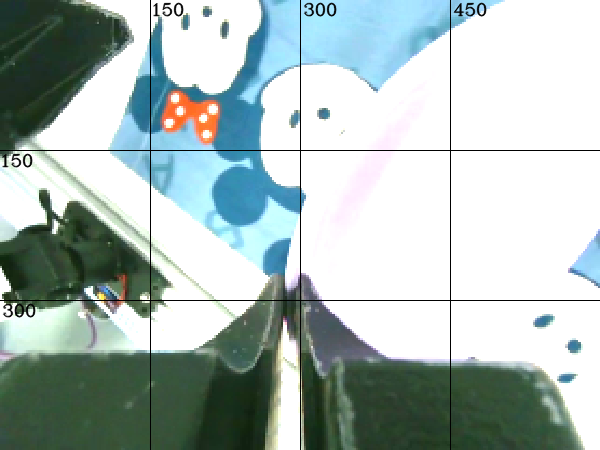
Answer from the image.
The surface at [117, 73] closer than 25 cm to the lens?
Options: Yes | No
No
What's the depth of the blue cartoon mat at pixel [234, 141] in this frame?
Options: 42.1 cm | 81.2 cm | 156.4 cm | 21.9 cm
42.1 cm
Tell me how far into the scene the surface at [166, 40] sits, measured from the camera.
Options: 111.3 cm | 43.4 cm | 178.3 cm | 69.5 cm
43.4 cm
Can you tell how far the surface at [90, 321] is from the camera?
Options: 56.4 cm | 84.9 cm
56.4 cm
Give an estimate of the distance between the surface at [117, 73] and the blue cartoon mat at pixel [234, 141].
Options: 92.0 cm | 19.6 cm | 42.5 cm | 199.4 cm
19.6 cm
